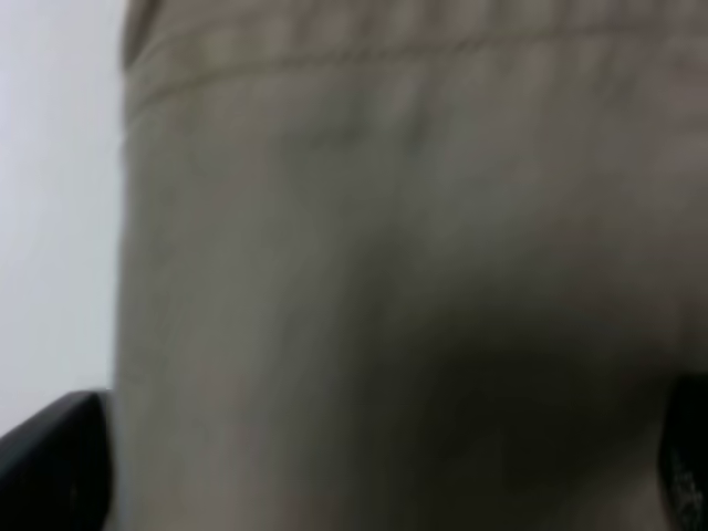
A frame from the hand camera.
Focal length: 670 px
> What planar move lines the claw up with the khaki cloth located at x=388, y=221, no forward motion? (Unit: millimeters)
right: 3, up: 33
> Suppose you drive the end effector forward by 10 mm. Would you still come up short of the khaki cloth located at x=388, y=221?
yep
